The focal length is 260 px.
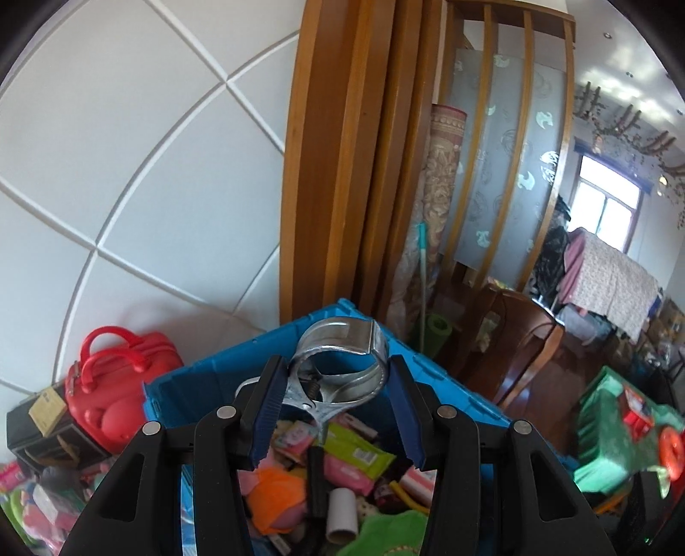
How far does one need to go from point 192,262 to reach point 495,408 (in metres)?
0.669

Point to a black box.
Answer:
(22, 426)

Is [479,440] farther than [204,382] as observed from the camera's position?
No

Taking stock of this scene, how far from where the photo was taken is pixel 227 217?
56.4cm

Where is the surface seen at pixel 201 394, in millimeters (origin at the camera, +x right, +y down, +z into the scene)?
(-227, 169, 373)

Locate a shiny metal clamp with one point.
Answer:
(343, 368)

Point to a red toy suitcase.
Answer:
[116, 385]

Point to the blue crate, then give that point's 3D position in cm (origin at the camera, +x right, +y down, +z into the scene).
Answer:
(450, 385), at (17.8, 14.8, 37.6)

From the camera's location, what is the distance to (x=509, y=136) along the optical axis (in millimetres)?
886

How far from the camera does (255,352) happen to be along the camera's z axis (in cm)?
42.7

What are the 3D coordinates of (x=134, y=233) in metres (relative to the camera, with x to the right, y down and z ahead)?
(-0.408, -0.119, 0.405)

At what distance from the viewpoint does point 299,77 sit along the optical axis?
0.415 metres

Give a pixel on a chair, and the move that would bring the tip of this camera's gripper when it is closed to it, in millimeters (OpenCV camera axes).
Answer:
(514,342), offset (736, 175, 784)

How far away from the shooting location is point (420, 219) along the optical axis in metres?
0.997

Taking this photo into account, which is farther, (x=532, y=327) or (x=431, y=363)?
(x=532, y=327)

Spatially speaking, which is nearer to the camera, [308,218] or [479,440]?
[479,440]

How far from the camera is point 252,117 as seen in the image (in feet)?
1.562

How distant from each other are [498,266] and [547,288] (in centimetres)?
239.8

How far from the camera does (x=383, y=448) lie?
0.483m

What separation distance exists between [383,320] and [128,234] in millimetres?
997

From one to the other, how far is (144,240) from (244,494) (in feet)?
1.687

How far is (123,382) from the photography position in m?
0.354
